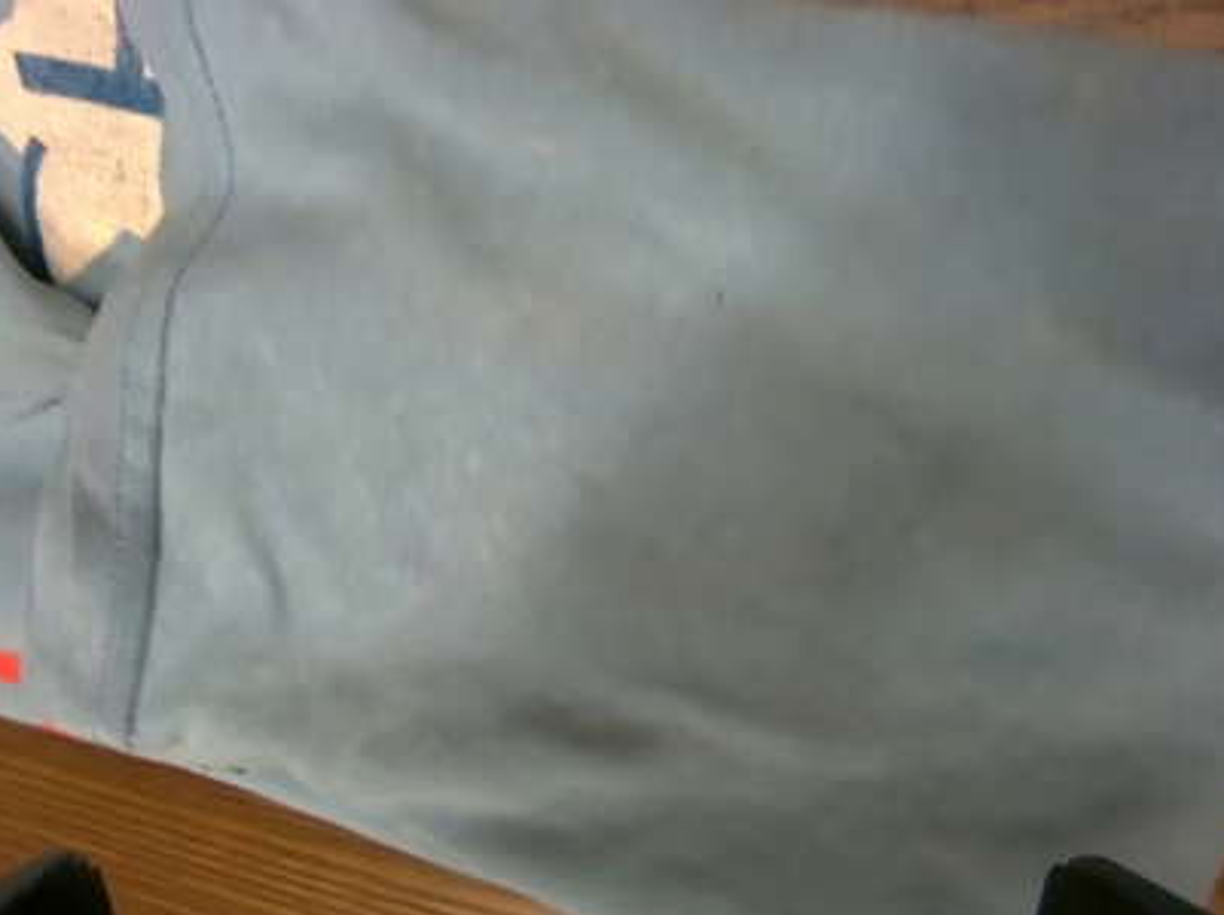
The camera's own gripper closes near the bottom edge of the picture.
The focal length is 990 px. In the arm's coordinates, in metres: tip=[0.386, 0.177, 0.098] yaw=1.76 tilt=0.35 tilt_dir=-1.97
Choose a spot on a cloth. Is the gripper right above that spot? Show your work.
Cloth: at (734, 382)
Spot straight below the gripper: (731, 602)
Error right in the image ~ -0.001 m
Error up in the image ~ 0.043 m
Image right, in the arm's axes = (cos(yaw), sin(yaw)) = (cos(1.76), sin(1.76)) = (-0.188, 0.982)
Image up, in the arm's axes = (-sin(yaw), cos(yaw)) = (-0.982, -0.188)
Move = error right * image right + error up * image up = -0.001 * (-0.188, 0.982) + 0.043 * (-0.982, -0.188) = (-0.042, -0.009) m
Goal = tip + move = (0.386, 0.177) + (-0.042, -0.009) = (0.344, 0.168) m
Length of the move = sqrt((-0.042)**2 + (-0.009)**2) = 0.043 m
Lined up (within 0.02 m)? 0.043 >= 0.02, so no
